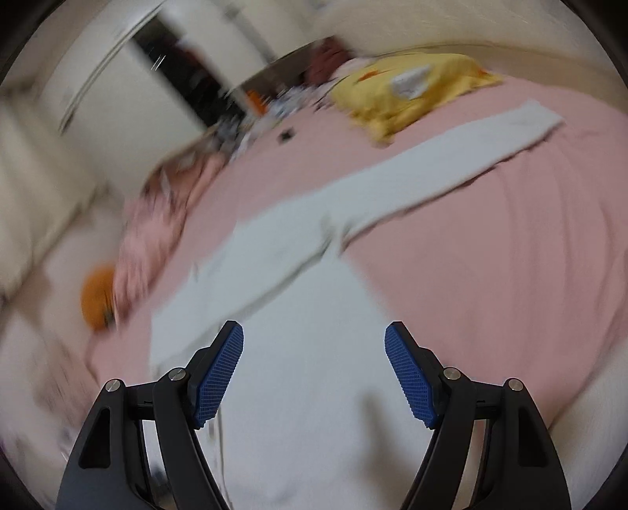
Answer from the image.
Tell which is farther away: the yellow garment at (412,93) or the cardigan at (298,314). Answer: the yellow garment
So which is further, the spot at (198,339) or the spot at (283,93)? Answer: the spot at (283,93)
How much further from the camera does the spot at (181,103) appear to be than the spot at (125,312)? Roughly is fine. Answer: roughly 19 in
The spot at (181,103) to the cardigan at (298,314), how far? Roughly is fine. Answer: roughly 69 in
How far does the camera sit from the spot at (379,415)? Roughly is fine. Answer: roughly 6 in
